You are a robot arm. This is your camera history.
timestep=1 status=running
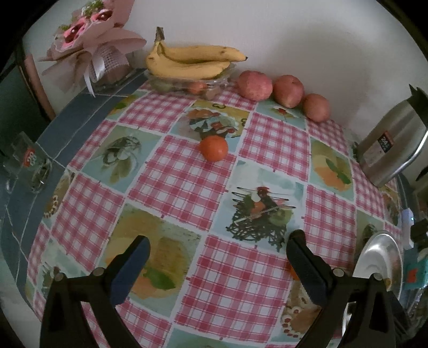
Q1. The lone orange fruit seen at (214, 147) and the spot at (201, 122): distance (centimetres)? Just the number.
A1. 8.6

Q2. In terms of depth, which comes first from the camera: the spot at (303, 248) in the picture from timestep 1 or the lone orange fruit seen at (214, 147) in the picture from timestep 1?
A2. spot at (303, 248) in the picture from timestep 1

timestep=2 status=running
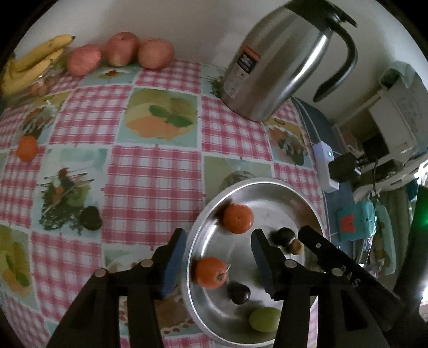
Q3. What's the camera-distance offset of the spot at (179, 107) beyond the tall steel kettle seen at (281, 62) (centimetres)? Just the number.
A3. 6.3

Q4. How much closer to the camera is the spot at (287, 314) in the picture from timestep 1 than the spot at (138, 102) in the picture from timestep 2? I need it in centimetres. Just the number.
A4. 5.7

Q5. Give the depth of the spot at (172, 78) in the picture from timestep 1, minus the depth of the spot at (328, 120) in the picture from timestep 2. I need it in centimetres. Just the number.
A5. -20.3

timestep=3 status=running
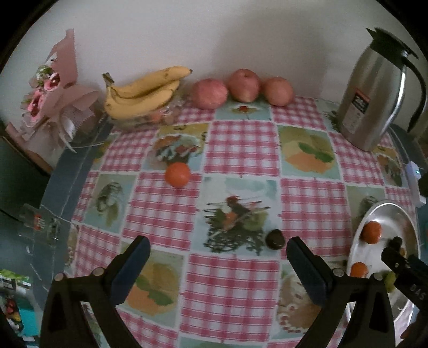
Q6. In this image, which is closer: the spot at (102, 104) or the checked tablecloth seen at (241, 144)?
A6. checked tablecloth seen at (241, 144)

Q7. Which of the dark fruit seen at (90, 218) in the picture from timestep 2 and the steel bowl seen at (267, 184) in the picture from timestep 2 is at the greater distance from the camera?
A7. steel bowl

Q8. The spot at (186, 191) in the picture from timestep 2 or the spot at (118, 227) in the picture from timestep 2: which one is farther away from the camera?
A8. spot at (186, 191) in the picture from timestep 2

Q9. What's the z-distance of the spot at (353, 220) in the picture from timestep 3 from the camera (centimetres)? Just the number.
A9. 19.0

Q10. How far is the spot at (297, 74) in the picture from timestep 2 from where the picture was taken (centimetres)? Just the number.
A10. 18.1

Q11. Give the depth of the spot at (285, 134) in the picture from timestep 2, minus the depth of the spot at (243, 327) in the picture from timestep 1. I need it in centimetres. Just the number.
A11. 16.2

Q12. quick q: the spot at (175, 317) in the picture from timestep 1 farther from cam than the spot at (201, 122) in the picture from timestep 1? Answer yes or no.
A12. no

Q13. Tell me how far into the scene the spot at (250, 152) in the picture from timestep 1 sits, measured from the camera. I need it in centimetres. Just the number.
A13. 25.1

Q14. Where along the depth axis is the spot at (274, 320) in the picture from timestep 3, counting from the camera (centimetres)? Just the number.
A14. 15.3

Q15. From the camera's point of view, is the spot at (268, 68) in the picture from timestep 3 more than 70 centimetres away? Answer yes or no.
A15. no

